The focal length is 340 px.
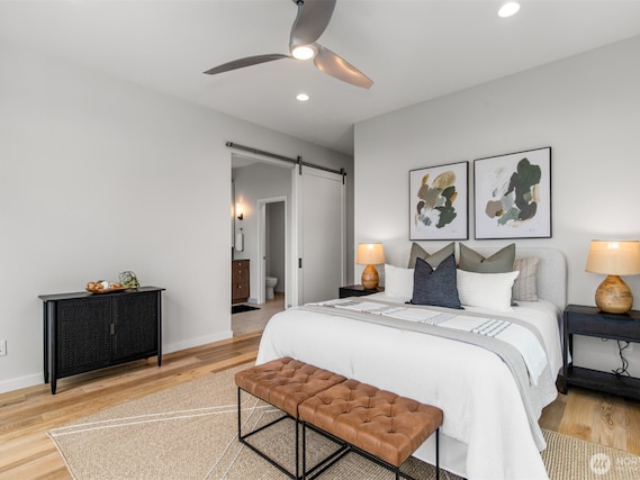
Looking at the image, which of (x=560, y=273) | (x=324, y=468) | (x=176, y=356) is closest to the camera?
(x=324, y=468)

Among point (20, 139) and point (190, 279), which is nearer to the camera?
point (20, 139)

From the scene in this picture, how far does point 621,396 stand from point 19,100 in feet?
17.7

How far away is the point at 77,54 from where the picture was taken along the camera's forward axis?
10.0 feet

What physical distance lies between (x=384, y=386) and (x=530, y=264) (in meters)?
2.01

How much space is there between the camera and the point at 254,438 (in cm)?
211

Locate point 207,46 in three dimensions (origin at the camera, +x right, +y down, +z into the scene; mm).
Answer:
(-936, -1619, 2848)

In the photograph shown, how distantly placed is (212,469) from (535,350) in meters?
1.96

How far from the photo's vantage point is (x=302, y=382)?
6.22 feet

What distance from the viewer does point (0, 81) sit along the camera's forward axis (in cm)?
284

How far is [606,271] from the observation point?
7.87ft

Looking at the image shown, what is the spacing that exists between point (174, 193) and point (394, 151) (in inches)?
105

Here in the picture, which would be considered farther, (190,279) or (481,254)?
(190,279)

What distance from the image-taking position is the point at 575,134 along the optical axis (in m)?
2.90

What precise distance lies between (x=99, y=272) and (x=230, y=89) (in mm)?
2274

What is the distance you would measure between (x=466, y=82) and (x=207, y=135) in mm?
3004

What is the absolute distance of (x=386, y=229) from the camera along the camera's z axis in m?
4.28

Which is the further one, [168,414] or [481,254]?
[481,254]

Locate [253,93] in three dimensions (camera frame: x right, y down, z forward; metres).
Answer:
(-0.73, -1.61, 3.74)

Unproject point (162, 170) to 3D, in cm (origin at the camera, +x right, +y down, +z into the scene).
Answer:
(-174, -77, 379)

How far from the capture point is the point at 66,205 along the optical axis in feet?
10.3

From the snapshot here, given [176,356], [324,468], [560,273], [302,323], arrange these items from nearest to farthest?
[324,468] → [302,323] → [560,273] → [176,356]

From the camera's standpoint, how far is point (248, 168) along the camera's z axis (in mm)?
7235
